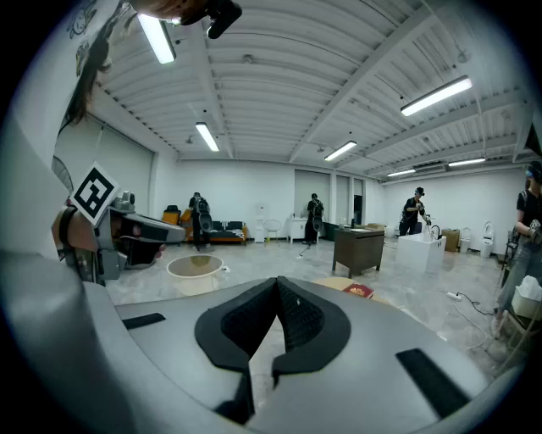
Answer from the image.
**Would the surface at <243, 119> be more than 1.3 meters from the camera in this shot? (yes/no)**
yes

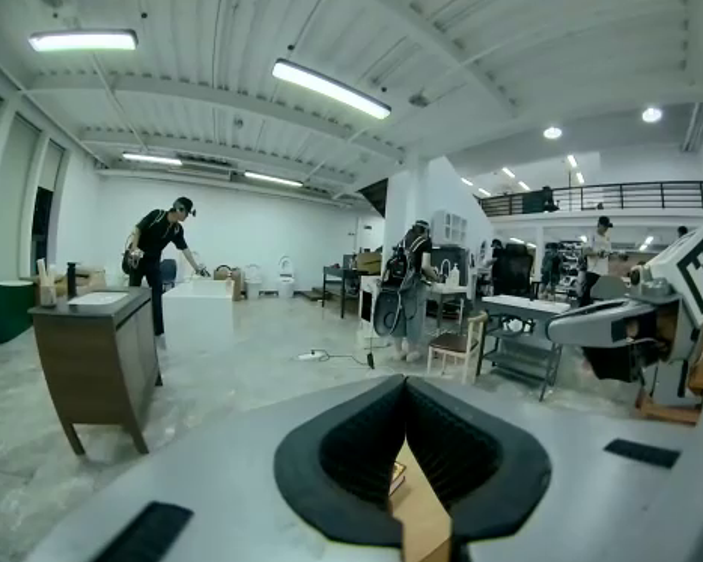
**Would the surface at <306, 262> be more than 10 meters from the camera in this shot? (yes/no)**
no

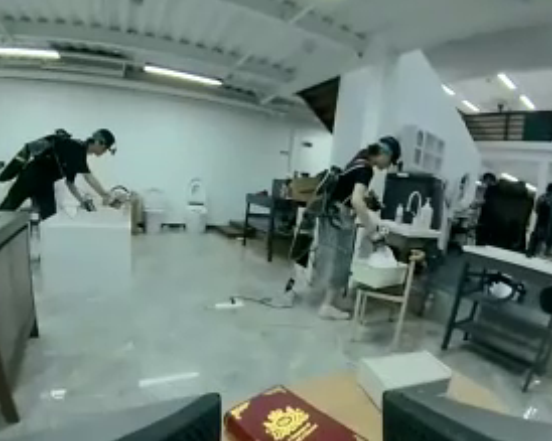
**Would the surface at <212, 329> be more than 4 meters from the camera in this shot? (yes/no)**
no

